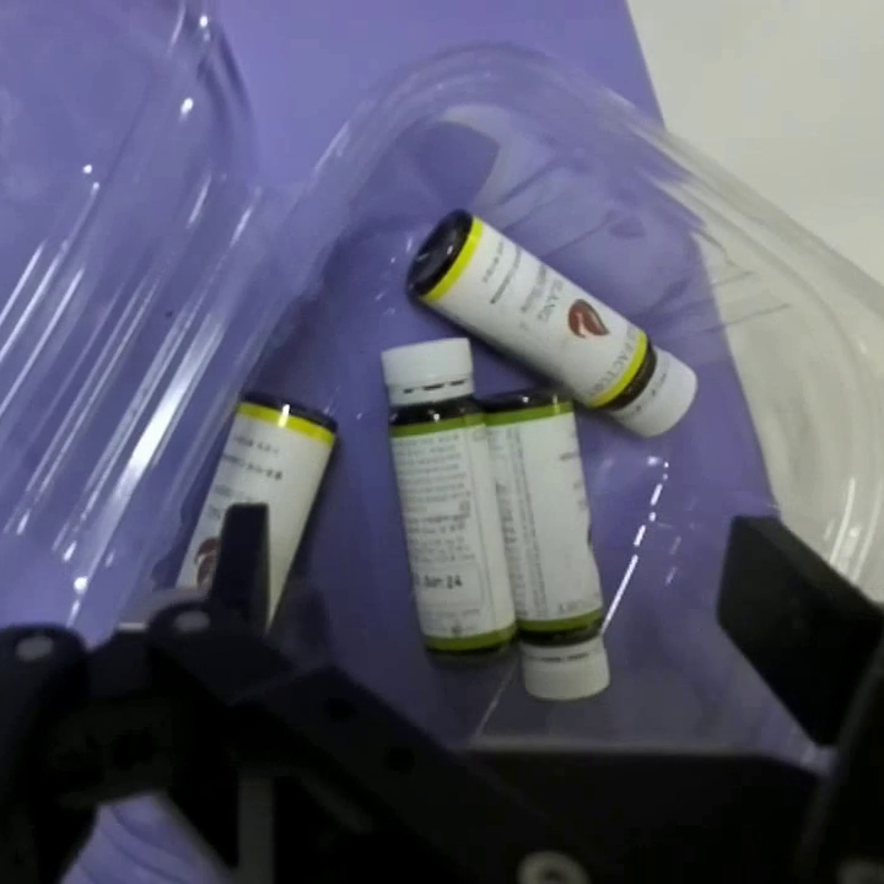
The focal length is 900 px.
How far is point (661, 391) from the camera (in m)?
0.231
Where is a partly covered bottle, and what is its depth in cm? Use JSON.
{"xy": [262, 472], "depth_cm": 20.3}
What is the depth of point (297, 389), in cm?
22.6
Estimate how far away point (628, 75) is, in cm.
25.1
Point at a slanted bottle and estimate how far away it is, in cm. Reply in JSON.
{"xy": [537, 313], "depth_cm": 21.7}
